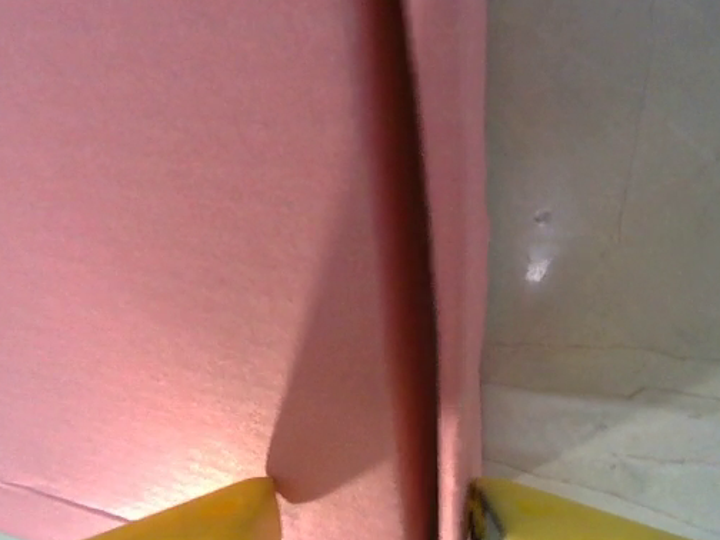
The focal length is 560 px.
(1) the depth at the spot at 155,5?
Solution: The camera's distance to the spot at 155,5 comes out to 7.0 centimetres.
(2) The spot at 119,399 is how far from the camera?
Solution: In camera coordinates, the spot at 119,399 has a depth of 12.0 centimetres.
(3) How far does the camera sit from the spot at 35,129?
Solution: Looking through the camera, the spot at 35,129 is about 8.8 centimetres away.
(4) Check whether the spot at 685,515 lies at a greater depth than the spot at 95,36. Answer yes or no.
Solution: yes
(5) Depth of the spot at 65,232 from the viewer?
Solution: Measured from the camera, the spot at 65,232 is 9.8 centimetres away.
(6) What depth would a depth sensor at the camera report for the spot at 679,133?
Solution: The depth at the spot at 679,133 is 6.8 centimetres.
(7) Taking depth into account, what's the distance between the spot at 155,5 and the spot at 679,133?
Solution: The actual distance between the spot at 155,5 and the spot at 679,133 is close to 6.6 centimetres.
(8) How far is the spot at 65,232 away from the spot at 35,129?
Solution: As the crow flies, the spot at 65,232 to the spot at 35,129 is 1.8 centimetres.
